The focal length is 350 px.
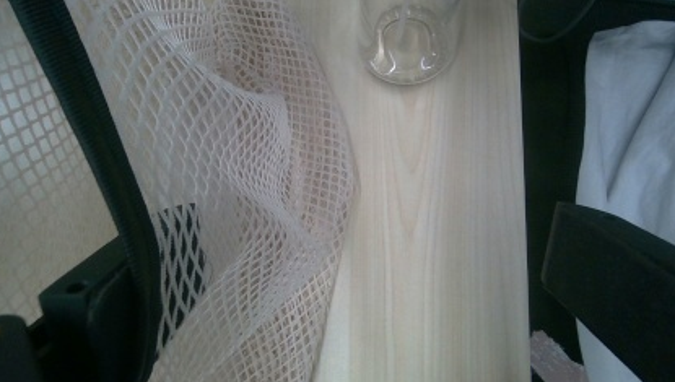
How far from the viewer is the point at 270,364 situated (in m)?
0.21

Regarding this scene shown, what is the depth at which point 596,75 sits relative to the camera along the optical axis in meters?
0.28

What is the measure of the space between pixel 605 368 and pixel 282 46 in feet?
0.93

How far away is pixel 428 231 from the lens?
0.22m

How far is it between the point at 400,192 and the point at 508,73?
10.6 cm

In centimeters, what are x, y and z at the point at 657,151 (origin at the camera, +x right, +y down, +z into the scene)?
(21.8, -2.7, 23.8)

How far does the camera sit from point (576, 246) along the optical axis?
0.256 feet

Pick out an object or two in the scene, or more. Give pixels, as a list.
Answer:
- white mesh bag (239, 182)

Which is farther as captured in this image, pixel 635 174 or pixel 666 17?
pixel 666 17

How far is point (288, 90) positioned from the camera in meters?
0.23

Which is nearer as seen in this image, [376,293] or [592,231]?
[592,231]

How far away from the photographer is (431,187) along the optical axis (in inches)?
8.76

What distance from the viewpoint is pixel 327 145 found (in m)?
0.23

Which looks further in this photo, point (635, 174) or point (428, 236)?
point (635, 174)

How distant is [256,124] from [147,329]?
165 mm

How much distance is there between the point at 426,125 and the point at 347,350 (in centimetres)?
14.9

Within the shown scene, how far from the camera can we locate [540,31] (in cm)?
32.4

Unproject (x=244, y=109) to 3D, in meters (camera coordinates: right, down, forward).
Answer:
(-0.055, -0.049, 0.210)
